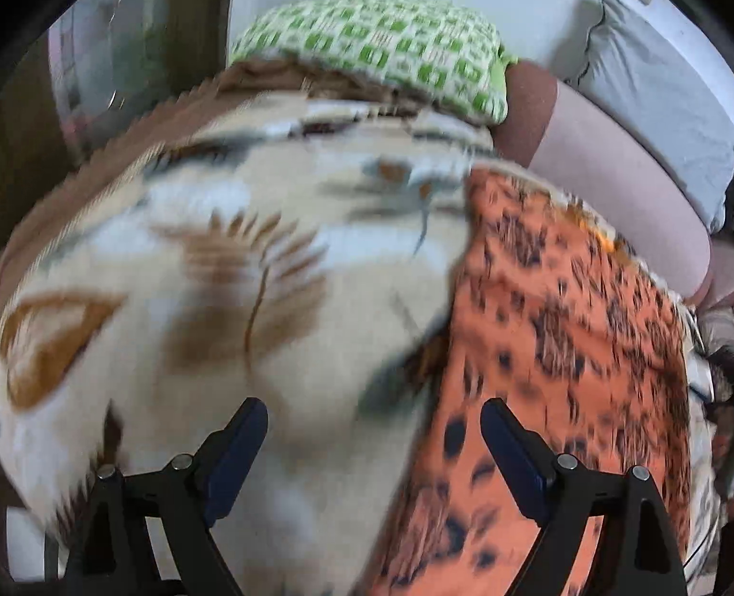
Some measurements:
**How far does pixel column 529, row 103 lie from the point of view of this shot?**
41.0 cm

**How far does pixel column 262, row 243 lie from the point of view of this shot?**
20.9 cm

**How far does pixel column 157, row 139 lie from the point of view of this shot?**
26.1 cm

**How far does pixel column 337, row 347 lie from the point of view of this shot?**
17.1 cm

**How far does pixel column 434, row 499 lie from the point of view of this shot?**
12.5 cm

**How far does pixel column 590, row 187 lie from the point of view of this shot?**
43.7 cm

